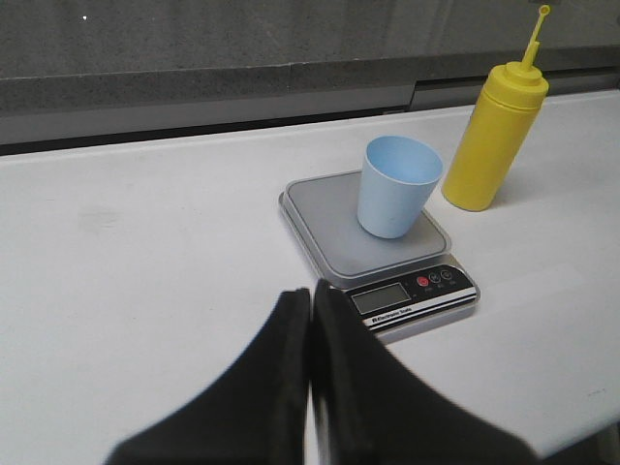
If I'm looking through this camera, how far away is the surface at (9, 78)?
19.5 inches from the camera.
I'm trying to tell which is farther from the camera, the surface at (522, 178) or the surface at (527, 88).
That would be the surface at (522, 178).
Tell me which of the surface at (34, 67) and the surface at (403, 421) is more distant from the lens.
The surface at (34, 67), I'd say.
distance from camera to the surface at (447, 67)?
It's about 28.1 inches away.
